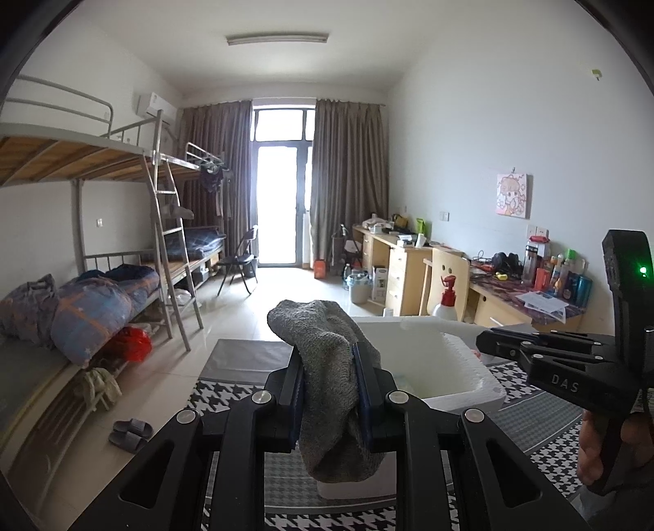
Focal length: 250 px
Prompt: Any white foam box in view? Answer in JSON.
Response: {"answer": true}

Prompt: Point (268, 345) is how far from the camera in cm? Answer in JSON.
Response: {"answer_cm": 53.8}

